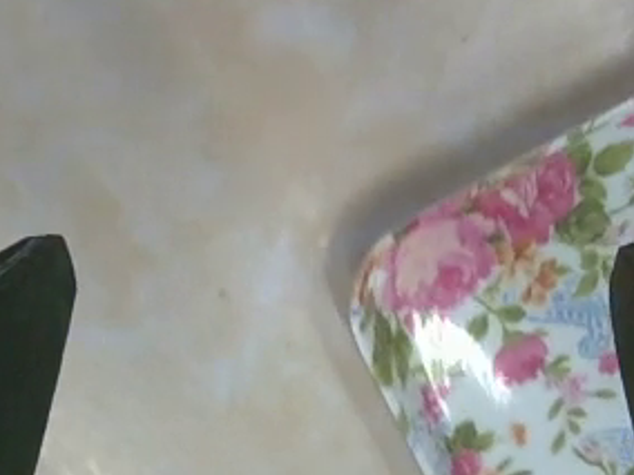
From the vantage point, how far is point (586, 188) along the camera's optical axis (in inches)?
10.08

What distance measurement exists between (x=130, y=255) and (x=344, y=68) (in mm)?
72

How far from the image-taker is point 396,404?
26.4cm

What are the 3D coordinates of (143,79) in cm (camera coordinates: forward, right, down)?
(23.4, -4.2, -3.9)

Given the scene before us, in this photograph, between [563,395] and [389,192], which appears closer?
[389,192]

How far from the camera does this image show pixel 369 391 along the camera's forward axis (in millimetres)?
268

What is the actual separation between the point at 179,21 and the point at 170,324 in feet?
0.26

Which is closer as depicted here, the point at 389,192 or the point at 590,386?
the point at 389,192

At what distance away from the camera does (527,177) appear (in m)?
0.25

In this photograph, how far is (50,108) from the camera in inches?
9.16

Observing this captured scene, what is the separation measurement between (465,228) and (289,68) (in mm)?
63

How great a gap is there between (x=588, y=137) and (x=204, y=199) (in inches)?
4.00

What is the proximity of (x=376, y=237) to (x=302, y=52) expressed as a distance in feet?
0.17

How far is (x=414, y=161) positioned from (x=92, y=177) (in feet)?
0.27

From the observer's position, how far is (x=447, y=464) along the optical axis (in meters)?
0.27

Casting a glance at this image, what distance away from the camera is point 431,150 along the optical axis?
0.819 feet

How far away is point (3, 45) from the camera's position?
0.743 feet

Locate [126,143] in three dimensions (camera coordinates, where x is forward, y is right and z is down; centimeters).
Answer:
(23.8, -4.7, -2.3)

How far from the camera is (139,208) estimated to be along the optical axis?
243 mm

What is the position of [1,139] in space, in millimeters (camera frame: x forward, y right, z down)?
(233, -76, -24)
